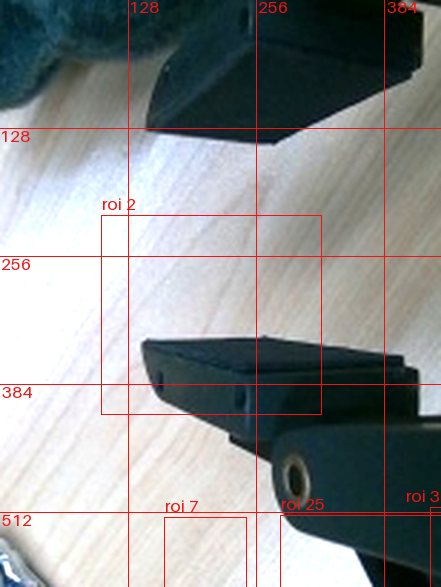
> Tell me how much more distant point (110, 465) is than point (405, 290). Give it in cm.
~2.1 cm
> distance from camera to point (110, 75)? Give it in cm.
~14.4 cm
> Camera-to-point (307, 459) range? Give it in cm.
~6.8 cm
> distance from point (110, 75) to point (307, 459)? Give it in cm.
~10.8 cm
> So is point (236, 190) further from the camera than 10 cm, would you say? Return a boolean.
true
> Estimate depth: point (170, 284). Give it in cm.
~14.4 cm
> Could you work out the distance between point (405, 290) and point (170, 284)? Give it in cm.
~5.1 cm
